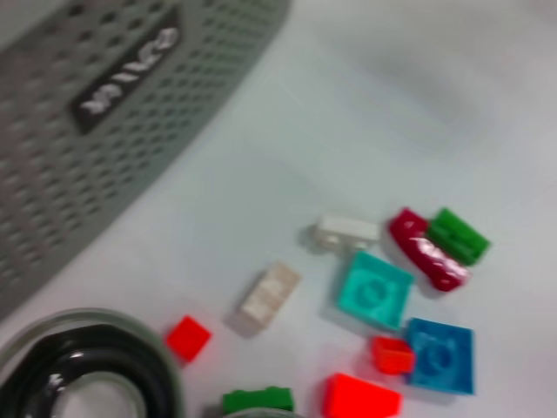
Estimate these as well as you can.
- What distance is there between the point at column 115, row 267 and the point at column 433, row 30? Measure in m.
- 0.266 m.
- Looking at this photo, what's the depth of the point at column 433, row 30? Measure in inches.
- 14.6 in.
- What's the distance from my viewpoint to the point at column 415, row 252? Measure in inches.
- 11.3 in.
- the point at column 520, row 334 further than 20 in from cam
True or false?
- False.
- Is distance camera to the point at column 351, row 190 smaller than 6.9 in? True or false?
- False.
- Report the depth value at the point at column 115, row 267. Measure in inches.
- 10.5 in.
